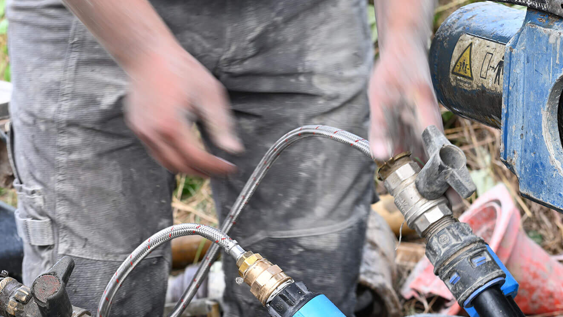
the hose connector nut at pixel (410, 195) range from camera: 1.42 metres
distance from camera to the braided steel hose at pixel (241, 204): 1.58 metres
pixel (252, 26) depth estimate: 1.64 metres
sensor-to-pixel (64, 146) distance: 1.61 metres
